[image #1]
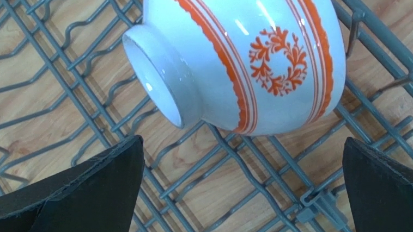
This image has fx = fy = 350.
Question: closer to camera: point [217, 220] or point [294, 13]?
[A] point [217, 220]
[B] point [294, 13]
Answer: B

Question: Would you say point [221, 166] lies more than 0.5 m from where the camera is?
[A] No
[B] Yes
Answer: A

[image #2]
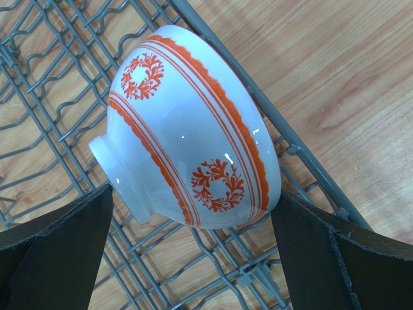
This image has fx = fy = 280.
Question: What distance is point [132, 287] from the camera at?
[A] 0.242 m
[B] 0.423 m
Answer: A

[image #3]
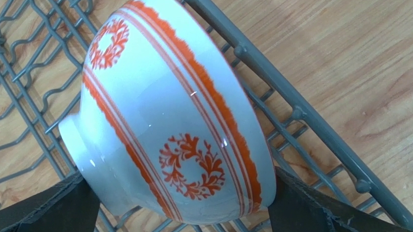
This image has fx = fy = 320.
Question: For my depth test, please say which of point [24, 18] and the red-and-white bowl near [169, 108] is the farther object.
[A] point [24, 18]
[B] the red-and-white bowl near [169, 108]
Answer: A

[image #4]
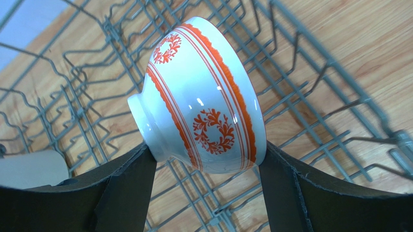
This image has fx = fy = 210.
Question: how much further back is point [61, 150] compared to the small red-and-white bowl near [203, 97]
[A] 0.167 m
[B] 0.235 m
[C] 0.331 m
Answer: B

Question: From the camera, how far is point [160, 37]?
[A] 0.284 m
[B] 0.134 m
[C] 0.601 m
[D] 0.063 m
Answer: A

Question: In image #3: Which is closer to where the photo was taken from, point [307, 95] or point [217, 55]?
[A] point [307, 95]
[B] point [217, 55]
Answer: B

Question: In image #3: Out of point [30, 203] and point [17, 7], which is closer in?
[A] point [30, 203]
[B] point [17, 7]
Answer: A

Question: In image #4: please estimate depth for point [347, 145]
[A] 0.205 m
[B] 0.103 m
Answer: A

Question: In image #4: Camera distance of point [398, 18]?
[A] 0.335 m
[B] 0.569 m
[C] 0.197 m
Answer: C

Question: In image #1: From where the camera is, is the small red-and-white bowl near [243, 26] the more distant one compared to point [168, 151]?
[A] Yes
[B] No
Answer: B

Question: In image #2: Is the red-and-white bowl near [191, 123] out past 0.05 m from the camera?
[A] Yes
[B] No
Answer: A

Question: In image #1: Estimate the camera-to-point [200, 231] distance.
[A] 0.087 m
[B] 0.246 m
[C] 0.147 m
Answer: B

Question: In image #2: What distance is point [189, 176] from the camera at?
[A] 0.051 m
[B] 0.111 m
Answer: B

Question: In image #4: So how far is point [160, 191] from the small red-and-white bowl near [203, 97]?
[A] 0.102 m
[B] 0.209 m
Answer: B

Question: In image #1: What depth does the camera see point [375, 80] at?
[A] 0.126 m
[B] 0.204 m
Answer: B

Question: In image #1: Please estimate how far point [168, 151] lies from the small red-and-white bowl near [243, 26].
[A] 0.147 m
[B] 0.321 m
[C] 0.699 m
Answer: A

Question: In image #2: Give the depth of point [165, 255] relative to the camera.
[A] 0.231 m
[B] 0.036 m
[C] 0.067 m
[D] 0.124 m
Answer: A

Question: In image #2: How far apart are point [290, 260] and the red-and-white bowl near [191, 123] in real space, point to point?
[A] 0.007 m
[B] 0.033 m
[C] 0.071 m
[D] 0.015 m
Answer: C

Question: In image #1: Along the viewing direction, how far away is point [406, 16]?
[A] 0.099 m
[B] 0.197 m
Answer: B

